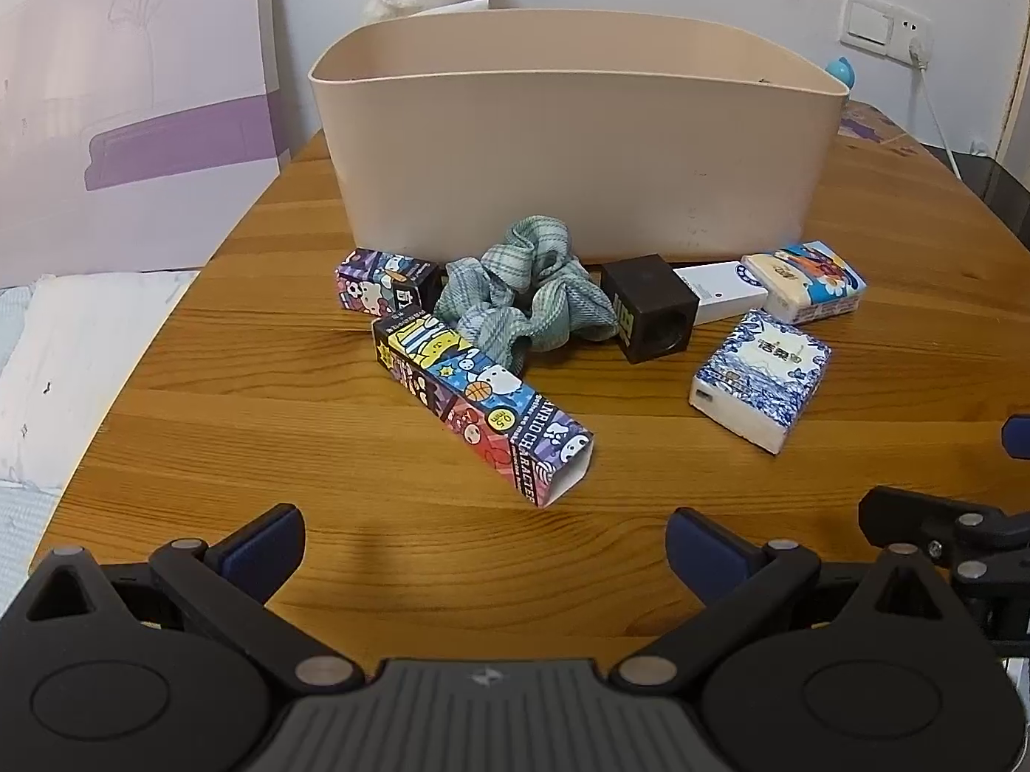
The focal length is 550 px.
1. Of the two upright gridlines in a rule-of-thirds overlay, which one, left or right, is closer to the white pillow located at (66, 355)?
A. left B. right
A.
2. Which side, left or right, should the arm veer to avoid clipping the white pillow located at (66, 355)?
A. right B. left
A.
